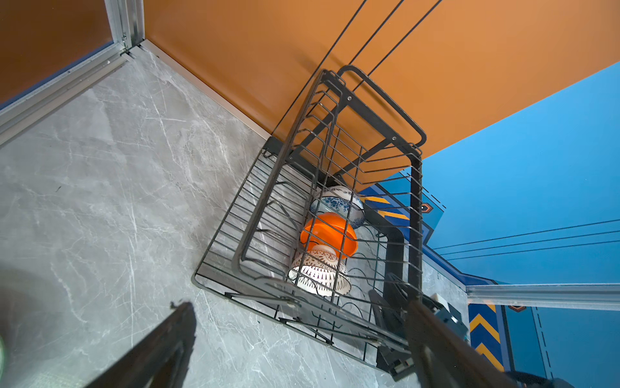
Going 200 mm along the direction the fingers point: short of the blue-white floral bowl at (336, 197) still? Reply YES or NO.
YES

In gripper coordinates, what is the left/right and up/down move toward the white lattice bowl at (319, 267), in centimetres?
In the gripper's frame, pointing the fingers straight at the white lattice bowl at (319, 267) calls for a shift of 3.5 cm to the right and 19.5 cm down.

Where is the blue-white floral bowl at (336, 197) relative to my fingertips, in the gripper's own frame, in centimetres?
In the gripper's own frame, the offset from the fingertips to the blue-white floral bowl at (336, 197) is 7.5 cm to the right, 11.9 cm down and 32.2 cm forward.

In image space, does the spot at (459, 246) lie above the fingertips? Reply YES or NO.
YES.

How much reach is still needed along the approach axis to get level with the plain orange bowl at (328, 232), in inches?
Looks like 11.0 in.

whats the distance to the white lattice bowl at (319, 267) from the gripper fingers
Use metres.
0.297 m from the fingertips.

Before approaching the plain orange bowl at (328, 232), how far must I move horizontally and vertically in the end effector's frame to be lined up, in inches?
The in-plane displacement from the gripper axis to the plain orange bowl at (328, 232) amounts to 2.1 in to the right and 6.6 in down.

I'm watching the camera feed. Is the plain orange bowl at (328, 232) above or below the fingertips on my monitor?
The plain orange bowl at (328, 232) appears above the fingertips in the shot.

